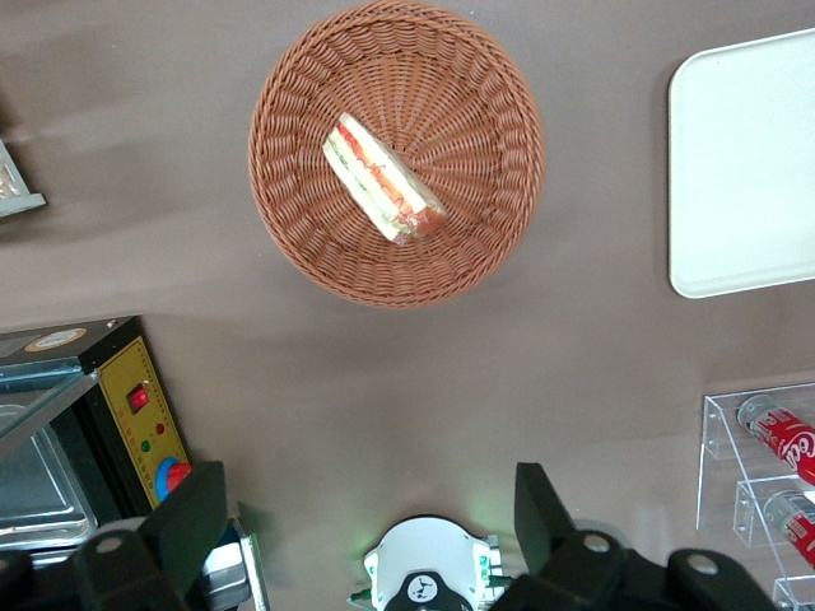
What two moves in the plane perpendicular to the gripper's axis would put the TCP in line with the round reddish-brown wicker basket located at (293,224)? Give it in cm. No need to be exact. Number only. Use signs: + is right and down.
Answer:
(-11, -8)
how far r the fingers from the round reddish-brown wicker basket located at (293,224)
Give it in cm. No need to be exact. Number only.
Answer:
41
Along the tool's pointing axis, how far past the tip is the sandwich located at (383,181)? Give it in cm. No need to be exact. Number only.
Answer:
31
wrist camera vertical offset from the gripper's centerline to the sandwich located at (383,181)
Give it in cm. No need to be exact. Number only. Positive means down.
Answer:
-12
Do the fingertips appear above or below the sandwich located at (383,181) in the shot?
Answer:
below
